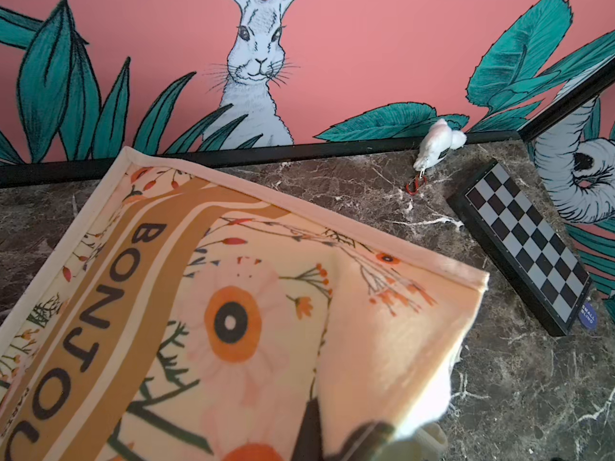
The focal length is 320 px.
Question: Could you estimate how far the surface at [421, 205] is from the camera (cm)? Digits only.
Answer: 53.6

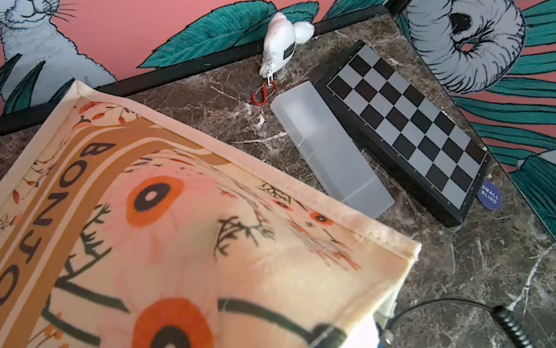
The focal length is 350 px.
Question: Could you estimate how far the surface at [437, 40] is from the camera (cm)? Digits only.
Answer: 75.2

